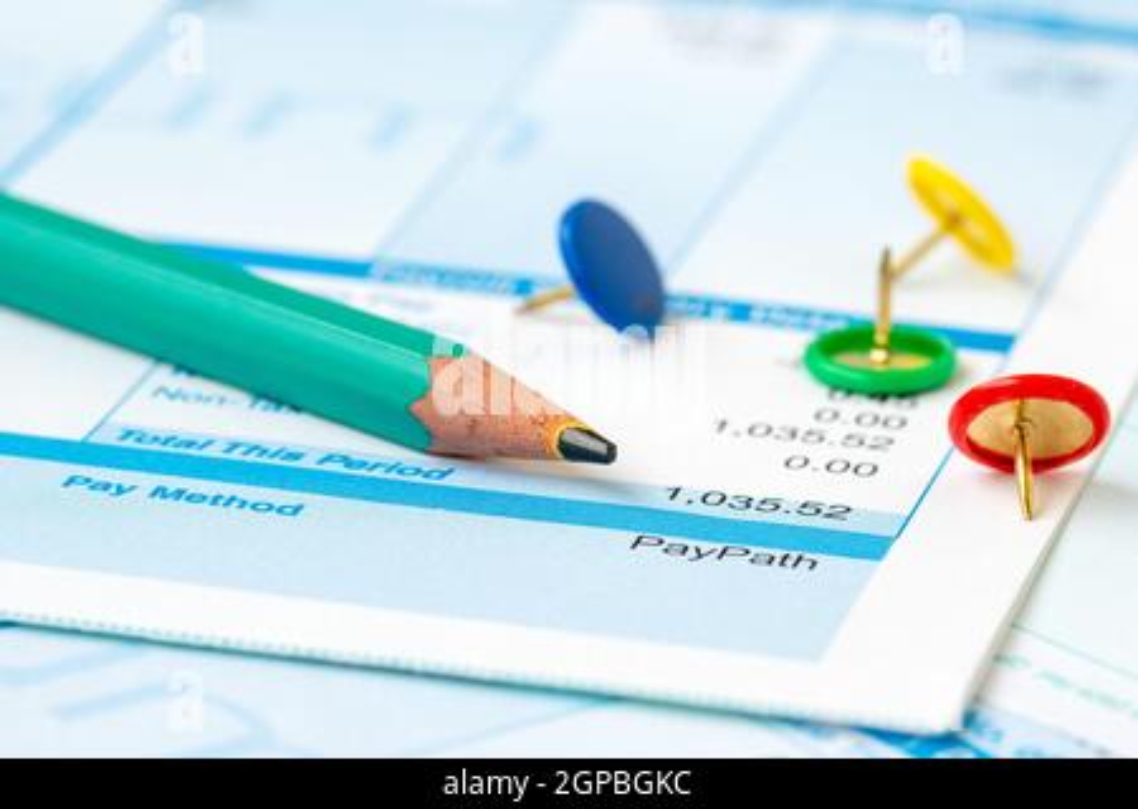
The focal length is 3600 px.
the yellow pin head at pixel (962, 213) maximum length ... 1.0 centimeters
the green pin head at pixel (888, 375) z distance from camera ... 22.7 centimeters
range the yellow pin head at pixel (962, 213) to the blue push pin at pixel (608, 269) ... 2.6 centimeters
